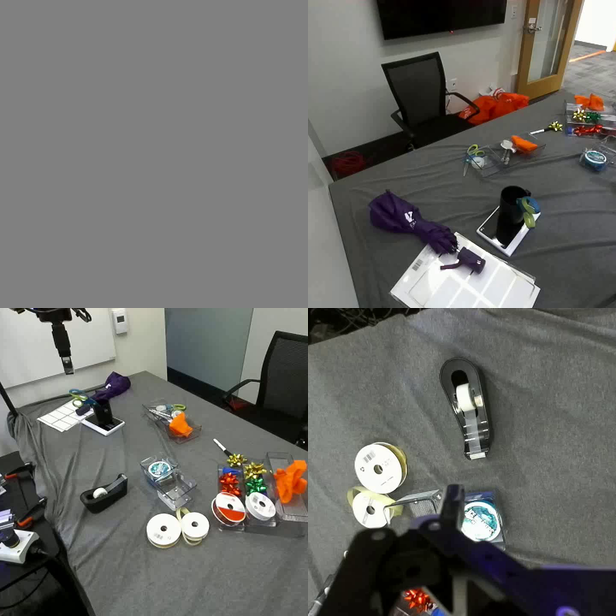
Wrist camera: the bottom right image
(1) I'm curious how long the black tape dispenser located at <470, 411> is. No need to be exact.
Solution: Estimated 0.17 m.
(2) will need to grip the black tape dispenser located at <470, 411>, how wide is it
No need to be exact.
Solution: Close to 0.06 m.
(3) Where along the depth axis is the black tape dispenser located at <470, 411>, counting from the camera? No need to be exact.
Solution: I'd say 0.51 m.
